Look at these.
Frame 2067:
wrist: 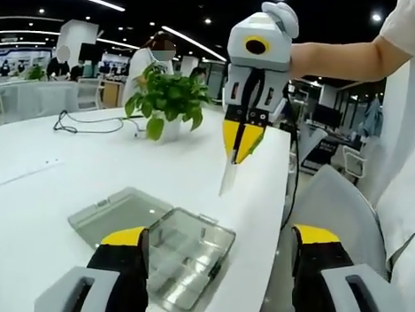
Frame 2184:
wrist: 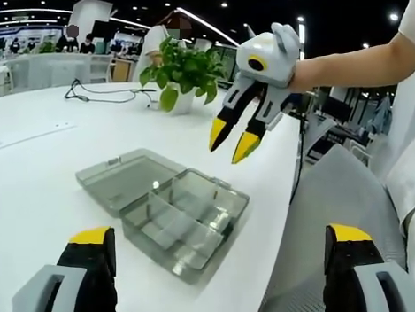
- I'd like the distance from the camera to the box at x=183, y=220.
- 0.22 meters
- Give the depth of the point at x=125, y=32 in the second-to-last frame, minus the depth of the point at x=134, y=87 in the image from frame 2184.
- 3.23 meters
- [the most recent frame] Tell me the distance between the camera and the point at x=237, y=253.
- 0.23 meters
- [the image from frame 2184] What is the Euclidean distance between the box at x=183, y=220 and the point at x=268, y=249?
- 0.14 meters
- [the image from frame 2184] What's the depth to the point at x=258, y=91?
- 0.27 meters
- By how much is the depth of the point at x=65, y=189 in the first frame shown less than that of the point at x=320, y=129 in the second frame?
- 0.97 meters
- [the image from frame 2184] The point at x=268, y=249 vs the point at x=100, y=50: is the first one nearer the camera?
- yes
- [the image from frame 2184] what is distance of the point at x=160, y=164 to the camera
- 0.35 meters
